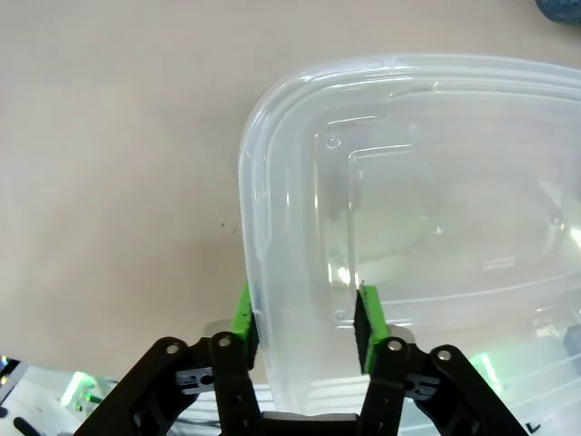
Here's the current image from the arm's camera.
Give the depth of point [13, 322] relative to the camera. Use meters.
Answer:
approx. 0.225 meters
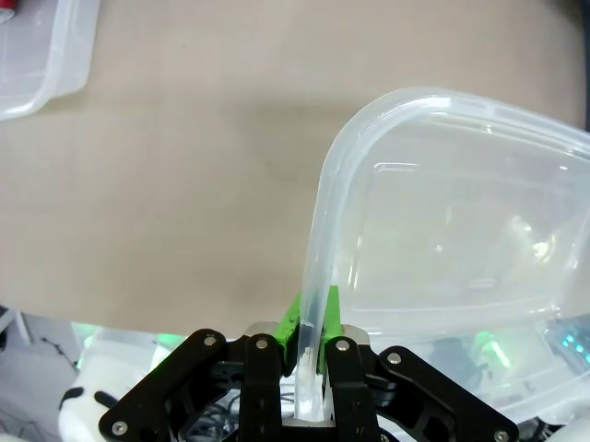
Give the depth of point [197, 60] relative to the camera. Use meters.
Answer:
approx. 0.295 meters
